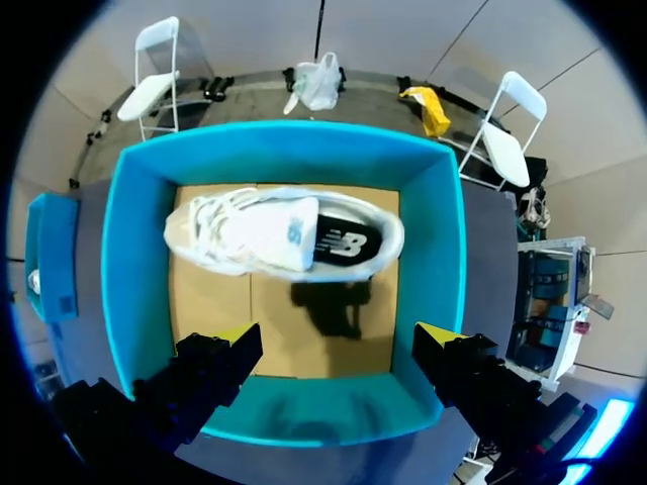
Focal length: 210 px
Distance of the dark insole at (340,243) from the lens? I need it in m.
0.249 metres

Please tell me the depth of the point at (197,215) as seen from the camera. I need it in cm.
18.2 centimetres

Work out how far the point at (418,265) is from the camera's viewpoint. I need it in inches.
9.8 inches

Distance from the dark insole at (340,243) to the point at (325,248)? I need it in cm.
1.9 centimetres

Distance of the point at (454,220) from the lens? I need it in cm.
18.0 centimetres

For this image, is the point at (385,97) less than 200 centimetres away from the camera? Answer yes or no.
yes

